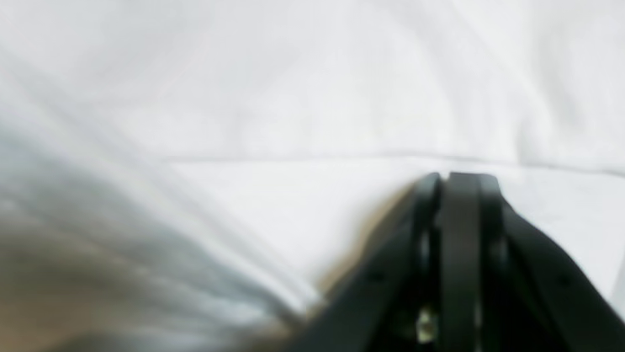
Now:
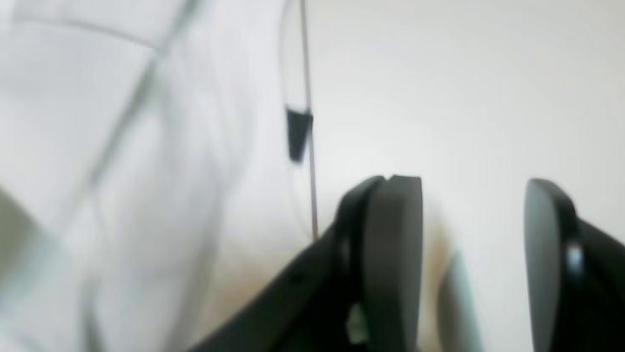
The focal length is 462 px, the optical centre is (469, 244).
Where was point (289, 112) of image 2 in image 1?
moved
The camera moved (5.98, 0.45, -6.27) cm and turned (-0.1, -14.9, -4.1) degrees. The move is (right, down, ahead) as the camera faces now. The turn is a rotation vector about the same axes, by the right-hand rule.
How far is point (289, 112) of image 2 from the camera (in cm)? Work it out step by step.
Same point in image 1: it moved, so can't triangulate
Estimated depth ≈ 18.0 cm
